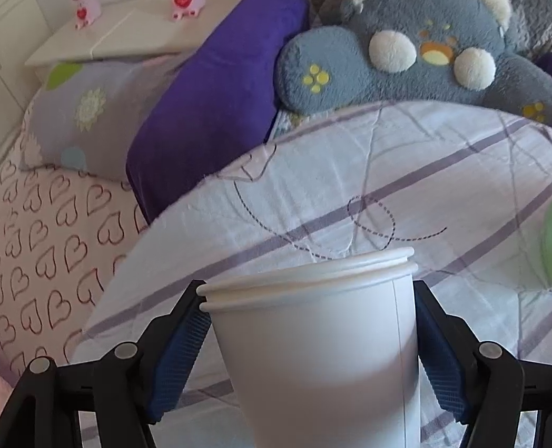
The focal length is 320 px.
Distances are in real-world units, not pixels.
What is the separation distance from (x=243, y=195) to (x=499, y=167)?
18.1 cm

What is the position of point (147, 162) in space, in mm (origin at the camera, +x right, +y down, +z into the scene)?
(-190, -86, 443)

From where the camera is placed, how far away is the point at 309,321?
0.078 m

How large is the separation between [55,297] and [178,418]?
2.339ft

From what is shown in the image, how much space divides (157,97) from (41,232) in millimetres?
504

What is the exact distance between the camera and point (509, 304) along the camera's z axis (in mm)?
149

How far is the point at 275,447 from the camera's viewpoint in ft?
0.294

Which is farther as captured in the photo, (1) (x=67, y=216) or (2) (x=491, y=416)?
(1) (x=67, y=216)

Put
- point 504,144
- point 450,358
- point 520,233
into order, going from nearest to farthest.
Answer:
point 450,358
point 520,233
point 504,144

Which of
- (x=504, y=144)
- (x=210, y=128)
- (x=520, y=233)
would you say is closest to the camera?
(x=520, y=233)

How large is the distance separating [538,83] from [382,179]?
59.5 centimetres

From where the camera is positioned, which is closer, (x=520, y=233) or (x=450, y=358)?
(x=450, y=358)

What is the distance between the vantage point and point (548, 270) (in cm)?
14.8

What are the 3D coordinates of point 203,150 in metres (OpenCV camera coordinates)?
(-0.105, -0.103, 0.445)

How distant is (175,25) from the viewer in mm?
807

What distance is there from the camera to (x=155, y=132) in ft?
1.457

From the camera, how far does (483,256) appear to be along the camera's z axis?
6.45 inches

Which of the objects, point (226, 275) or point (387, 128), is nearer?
point (226, 275)

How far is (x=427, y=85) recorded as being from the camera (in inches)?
22.41

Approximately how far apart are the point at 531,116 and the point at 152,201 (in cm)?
73.4

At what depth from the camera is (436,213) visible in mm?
180

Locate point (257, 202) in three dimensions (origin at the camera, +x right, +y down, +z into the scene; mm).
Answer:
(-11, -13, 197)

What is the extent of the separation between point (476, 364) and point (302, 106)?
2.067ft
